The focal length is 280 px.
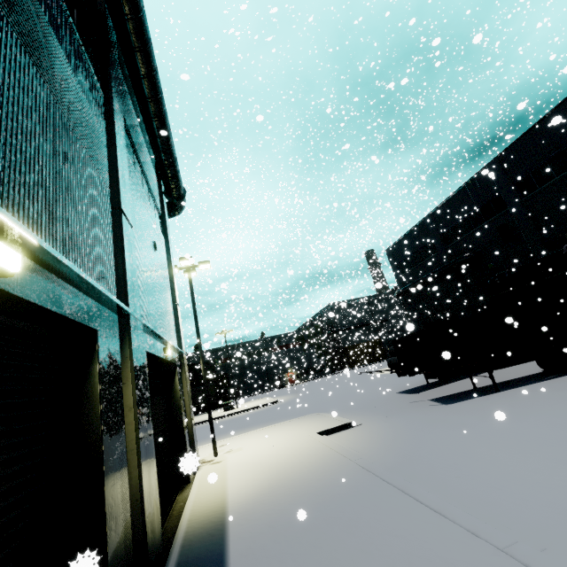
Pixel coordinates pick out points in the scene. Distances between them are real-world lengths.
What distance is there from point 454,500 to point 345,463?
10.9ft

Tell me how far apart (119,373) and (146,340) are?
2.52 m

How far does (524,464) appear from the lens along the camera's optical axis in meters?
6.58

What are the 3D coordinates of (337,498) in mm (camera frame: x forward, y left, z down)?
(6578, -1244, 4985)

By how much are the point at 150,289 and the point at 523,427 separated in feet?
41.0

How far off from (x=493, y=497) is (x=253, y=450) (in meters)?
9.66

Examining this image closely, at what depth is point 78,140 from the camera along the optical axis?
17.1 ft

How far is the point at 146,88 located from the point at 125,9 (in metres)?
2.24

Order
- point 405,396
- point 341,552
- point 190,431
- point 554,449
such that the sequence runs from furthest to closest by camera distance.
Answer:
point 405,396 → point 190,431 → point 554,449 → point 341,552

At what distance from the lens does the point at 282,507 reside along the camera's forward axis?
6805 mm

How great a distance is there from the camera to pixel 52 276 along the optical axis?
3.59 m

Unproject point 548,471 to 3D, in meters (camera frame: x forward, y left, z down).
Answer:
(6.05, -5.66, 4.02)

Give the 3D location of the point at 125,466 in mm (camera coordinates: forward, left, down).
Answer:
(4887, 2726, 3153)

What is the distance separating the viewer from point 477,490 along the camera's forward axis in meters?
6.02

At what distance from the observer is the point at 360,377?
39.0 metres

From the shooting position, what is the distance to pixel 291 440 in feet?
42.4

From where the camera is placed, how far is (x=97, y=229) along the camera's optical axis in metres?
5.41

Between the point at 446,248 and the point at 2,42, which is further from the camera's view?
the point at 446,248

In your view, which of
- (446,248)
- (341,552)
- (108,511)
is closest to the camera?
(108,511)

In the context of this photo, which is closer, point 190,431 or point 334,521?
point 334,521

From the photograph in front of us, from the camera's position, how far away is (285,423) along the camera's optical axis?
1733 cm

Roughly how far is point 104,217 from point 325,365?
205 ft

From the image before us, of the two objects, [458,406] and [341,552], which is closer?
[341,552]
